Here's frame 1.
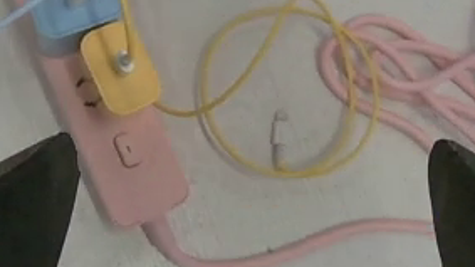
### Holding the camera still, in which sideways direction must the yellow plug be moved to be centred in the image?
right

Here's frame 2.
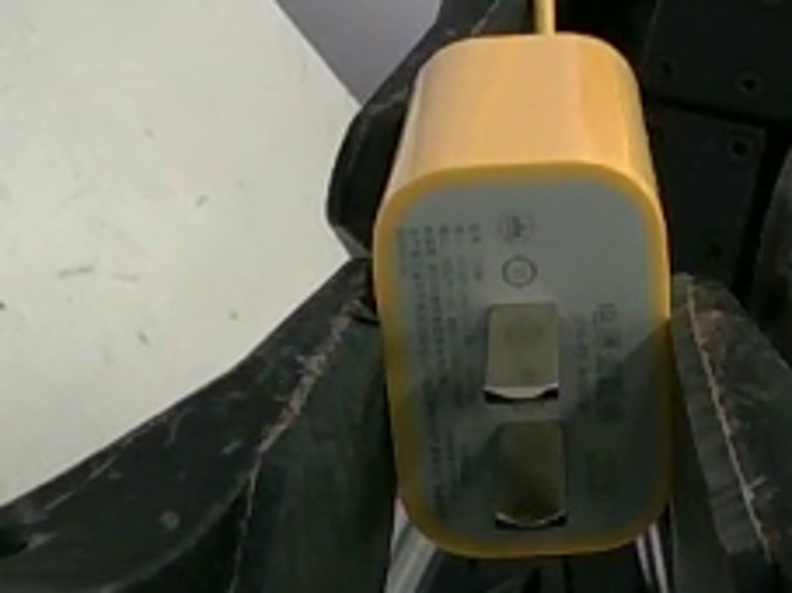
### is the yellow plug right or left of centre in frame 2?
right

